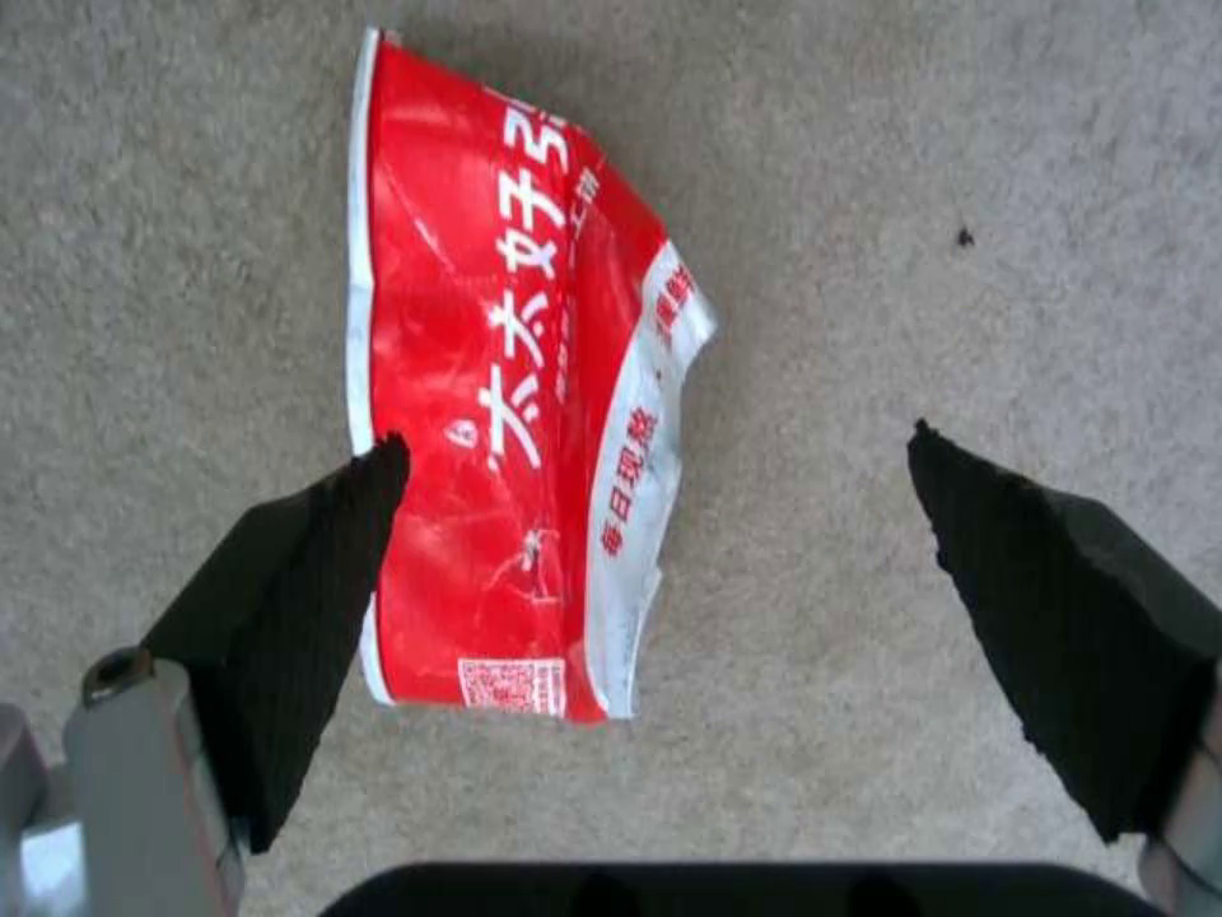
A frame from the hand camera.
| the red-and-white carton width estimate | 10 cm |
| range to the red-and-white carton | 19 cm |
